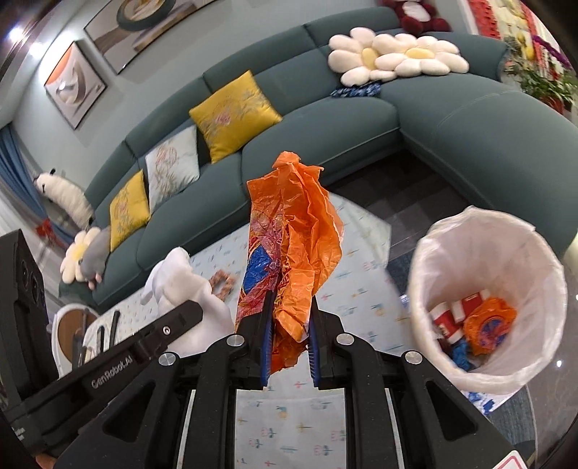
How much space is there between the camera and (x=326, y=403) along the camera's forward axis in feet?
0.73

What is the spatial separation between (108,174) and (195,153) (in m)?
0.88

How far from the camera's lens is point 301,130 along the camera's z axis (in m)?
0.83

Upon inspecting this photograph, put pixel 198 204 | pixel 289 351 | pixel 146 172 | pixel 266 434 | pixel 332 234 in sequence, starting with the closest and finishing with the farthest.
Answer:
pixel 289 351 < pixel 332 234 < pixel 266 434 < pixel 198 204 < pixel 146 172

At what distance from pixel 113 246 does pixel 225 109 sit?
3.605ft

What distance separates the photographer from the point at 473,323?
0.922ft

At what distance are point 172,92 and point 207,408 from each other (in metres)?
1.67

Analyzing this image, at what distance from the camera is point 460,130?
44.3cm

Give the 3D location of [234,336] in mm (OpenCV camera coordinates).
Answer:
(-20, 34, 76)

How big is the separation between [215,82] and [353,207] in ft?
3.99

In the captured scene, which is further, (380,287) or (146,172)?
(146,172)

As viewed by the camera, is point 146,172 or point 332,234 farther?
point 146,172

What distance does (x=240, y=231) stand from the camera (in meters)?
0.53

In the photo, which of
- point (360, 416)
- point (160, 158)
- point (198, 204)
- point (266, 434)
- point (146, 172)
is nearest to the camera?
point (360, 416)

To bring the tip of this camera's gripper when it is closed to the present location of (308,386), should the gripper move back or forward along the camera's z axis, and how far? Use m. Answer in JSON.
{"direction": "forward", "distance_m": 0.119}

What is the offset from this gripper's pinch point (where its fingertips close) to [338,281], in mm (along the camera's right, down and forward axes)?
(71, 22, 198)

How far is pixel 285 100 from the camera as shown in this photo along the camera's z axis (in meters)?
1.06

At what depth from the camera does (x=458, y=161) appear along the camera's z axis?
469 millimetres

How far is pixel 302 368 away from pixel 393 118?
34.67 inches

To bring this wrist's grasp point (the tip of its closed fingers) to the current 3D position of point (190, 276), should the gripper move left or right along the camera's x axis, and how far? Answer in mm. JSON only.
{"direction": "left", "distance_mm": 69}

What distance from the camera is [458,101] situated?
48.8cm

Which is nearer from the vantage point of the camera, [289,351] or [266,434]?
[289,351]

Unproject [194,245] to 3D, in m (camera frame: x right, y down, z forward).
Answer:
(-0.425, 0.013, 0.938)

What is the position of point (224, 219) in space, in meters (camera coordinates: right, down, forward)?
(-0.267, -0.094, 0.888)

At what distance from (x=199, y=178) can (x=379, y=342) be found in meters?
1.06

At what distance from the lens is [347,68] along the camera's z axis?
938mm

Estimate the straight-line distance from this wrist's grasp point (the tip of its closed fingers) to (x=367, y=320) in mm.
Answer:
185
